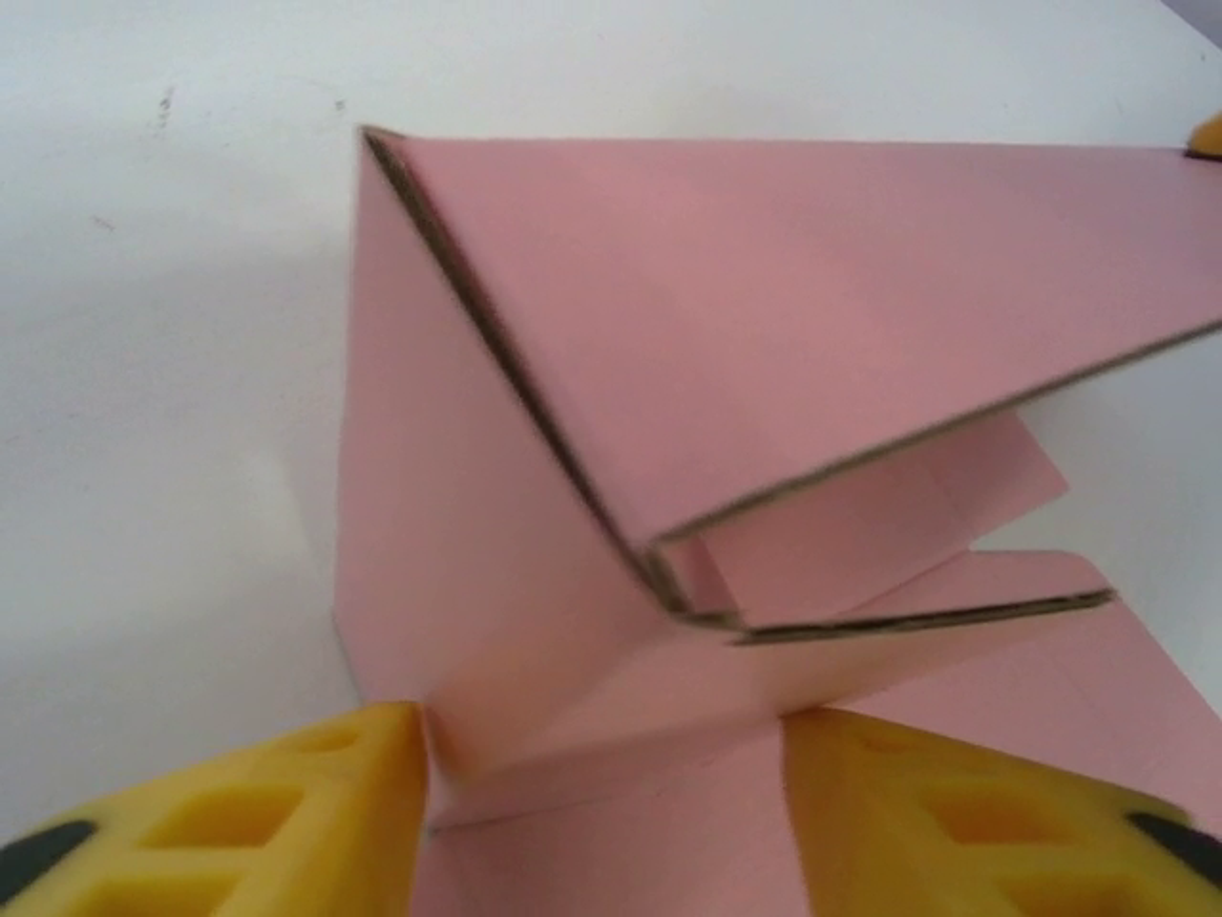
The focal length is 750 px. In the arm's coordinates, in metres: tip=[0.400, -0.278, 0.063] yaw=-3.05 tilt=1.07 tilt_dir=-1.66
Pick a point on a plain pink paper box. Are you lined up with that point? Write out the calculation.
Plain pink paper box: pixel (684, 440)
Spot straight below the gripper: (619, 736)
Offset right in the image ~ -0.013 m (as if seen from straight overhead; perspective puts the point's pixel right of the landing spot)
Offset up in the image ~ 0.007 m
Image right, in the arm's axes = (cos(yaw), sin(yaw)) = (cos(-3.05), sin(-3.05)) = (-0.996, -0.091)
Image up, in the arm's axes = (-sin(yaw), cos(yaw)) = (0.091, -0.996)
Move = offset right * image right + offset up * image up = -0.013 * (-0.996, -0.091) + 0.007 * (0.091, -0.996) = (0.014, -0.006) m
Goal = tip + move = (0.400, -0.278) + (0.014, -0.006) = (0.414, -0.284) m
Length of the move = sqrt(0.014**2 + (-0.006)**2) = 0.015 m
Lined up (within 0.02 m)? 0.015 < 0.02, so yes
